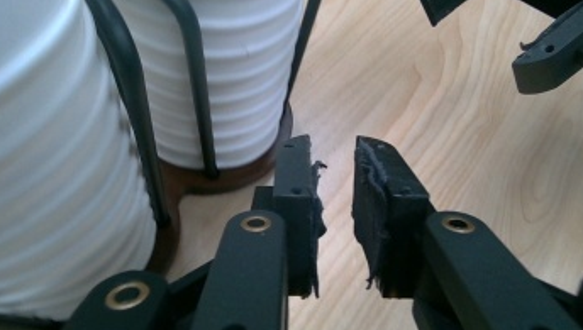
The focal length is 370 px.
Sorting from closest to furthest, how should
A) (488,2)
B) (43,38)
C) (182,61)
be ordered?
(43,38) < (182,61) < (488,2)

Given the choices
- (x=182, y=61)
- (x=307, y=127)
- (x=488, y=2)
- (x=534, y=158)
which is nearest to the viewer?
(x=182, y=61)

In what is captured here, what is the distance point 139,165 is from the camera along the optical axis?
14.3cm

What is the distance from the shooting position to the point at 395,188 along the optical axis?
77mm

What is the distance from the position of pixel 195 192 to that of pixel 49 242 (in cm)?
10.4

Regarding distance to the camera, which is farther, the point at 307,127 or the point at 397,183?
the point at 307,127

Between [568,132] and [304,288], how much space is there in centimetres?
31.8

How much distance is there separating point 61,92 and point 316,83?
0.707ft

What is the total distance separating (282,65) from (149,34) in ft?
0.205

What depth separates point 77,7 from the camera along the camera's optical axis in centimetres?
8.4

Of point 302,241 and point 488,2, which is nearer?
point 302,241

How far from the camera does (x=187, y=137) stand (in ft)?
0.601

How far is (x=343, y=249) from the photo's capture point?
0.689 ft

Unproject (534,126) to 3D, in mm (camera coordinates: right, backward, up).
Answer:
(199, -296, 32)

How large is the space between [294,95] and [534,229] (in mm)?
188

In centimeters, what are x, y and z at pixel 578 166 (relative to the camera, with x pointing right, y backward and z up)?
(22.3, -28.0, -0.1)

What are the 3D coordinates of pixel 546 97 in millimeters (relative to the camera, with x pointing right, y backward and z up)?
(227, -321, 60)

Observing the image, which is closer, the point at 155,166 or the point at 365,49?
the point at 155,166

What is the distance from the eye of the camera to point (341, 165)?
24.3cm

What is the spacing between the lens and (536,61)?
0.133 metres

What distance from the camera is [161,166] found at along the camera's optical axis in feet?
0.679

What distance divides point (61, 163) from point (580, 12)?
0.178m

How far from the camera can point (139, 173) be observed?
0.479ft
